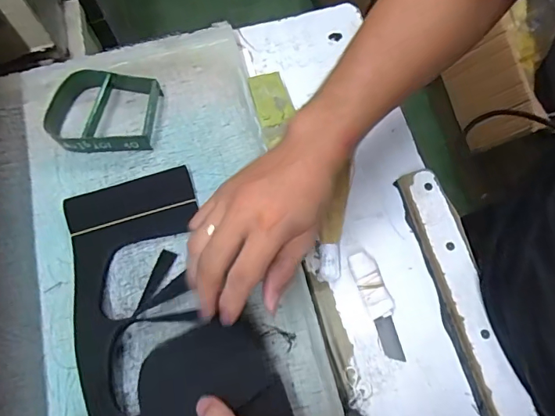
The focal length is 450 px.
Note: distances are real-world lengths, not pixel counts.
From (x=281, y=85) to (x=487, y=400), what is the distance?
1.213 ft

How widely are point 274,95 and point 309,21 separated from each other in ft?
0.46

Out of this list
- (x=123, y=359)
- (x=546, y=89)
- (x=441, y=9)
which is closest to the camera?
(x=441, y=9)

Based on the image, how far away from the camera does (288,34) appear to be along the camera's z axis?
22.12 inches

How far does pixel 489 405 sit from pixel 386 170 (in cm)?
24.4

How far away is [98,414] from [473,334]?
1.091 feet

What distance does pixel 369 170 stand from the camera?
49.1 cm

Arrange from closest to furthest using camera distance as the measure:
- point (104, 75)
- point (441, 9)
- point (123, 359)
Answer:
point (441, 9) < point (123, 359) < point (104, 75)

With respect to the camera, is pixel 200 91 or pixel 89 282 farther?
pixel 200 91

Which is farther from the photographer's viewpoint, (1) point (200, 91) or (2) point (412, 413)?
(1) point (200, 91)

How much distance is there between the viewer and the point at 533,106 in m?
0.93

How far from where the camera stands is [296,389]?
0.39 meters

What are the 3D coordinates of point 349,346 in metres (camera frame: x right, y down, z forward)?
(0.069, 0.131, 0.430)

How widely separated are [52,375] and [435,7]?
445 mm

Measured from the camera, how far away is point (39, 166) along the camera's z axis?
0.47m

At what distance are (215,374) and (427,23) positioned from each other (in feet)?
1.07

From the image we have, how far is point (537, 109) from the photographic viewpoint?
928 mm

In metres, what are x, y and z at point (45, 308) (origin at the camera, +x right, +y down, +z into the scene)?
(-0.214, 0.093, 0.416)

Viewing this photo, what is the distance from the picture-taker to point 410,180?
0.47m

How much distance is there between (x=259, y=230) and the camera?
0.32 metres

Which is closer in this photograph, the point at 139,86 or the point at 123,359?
the point at 123,359

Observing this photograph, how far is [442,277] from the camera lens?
1.429ft

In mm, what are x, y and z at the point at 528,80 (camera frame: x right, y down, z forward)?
(637, -324, 1145)
